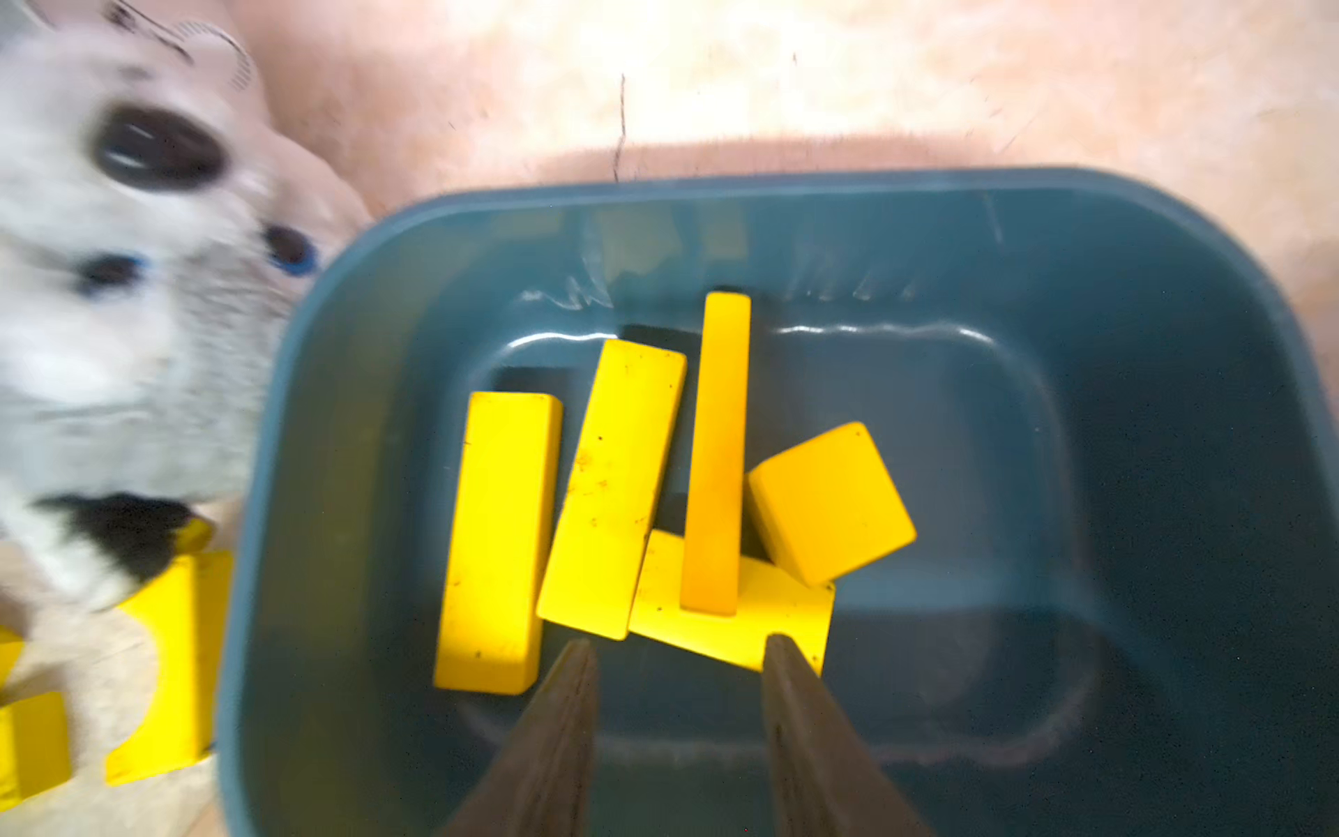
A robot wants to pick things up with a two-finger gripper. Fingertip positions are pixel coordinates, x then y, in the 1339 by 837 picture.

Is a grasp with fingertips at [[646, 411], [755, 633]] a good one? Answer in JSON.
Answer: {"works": false, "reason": "slips"}

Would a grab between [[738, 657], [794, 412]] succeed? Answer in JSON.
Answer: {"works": false, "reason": "blocked"}

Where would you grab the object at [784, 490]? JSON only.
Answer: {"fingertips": [[738, 402], [863, 638]]}

